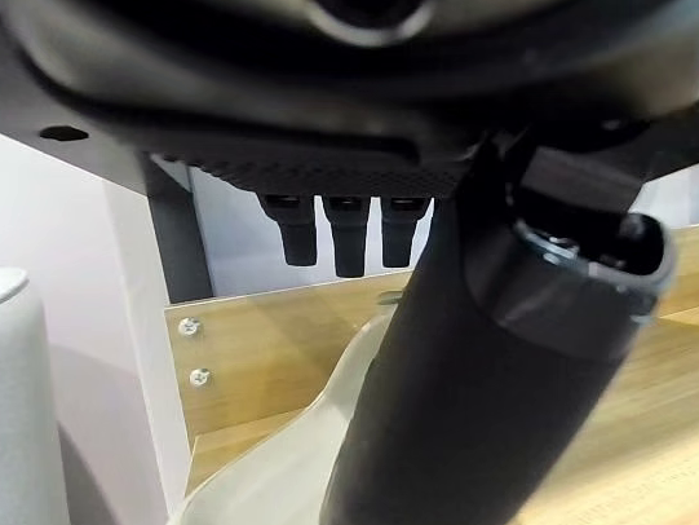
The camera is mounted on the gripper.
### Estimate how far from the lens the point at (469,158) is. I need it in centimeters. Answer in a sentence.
In camera coordinates, the point at (469,158) has a depth of 6 centimeters.

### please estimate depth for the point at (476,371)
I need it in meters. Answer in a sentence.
Seen from the camera, the point at (476,371) lies at a depth of 0.07 meters.

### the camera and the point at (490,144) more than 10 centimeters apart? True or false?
false

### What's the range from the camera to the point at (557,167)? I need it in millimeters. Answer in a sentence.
The z-distance from the camera to the point at (557,167) is 59 millimeters.

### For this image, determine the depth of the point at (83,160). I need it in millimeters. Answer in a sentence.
The point at (83,160) is at a depth of 152 millimeters.

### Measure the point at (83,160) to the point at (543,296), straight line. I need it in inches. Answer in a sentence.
A straight line from the point at (83,160) to the point at (543,296) would be 6 inches long.

